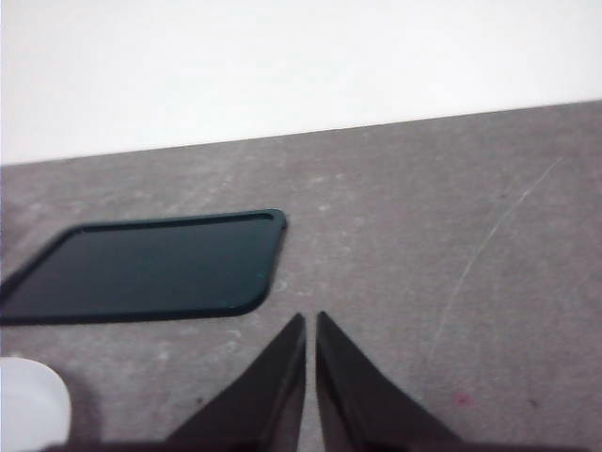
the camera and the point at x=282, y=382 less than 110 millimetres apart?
yes
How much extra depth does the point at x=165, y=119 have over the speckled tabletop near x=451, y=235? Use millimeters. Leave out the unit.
330
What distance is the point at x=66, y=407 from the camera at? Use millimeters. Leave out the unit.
258
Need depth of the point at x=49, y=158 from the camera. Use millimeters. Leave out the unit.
773
